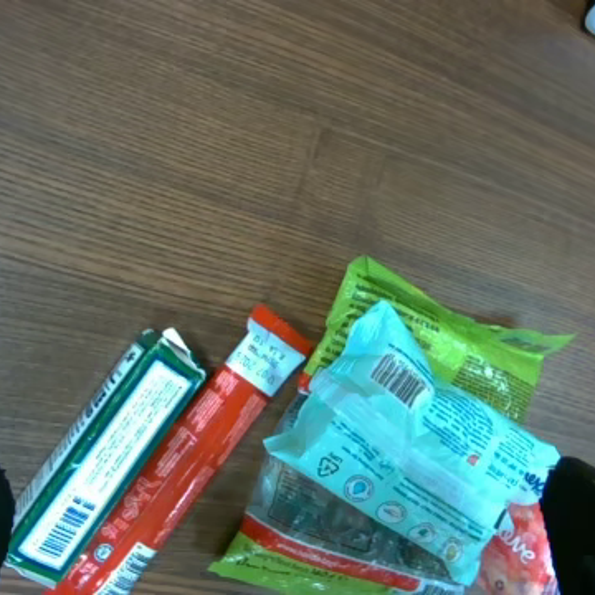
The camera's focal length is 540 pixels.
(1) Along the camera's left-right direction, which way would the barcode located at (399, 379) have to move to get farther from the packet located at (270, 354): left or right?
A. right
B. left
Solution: A
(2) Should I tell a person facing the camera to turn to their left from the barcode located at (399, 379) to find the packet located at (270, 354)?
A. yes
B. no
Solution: B
